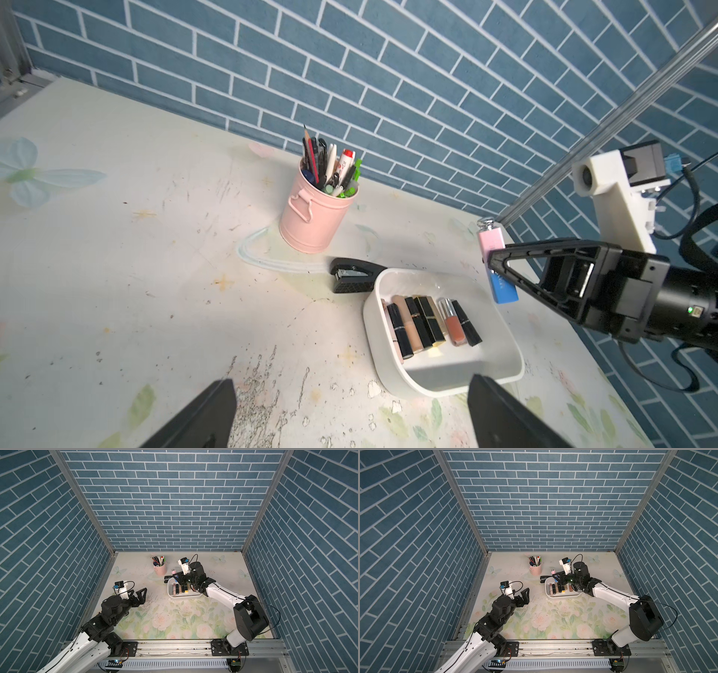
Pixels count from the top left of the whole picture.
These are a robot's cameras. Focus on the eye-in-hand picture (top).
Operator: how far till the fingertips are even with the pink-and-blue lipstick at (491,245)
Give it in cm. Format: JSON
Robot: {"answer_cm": 14.7}
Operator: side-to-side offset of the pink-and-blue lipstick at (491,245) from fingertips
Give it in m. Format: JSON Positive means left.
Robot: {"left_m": -0.133}
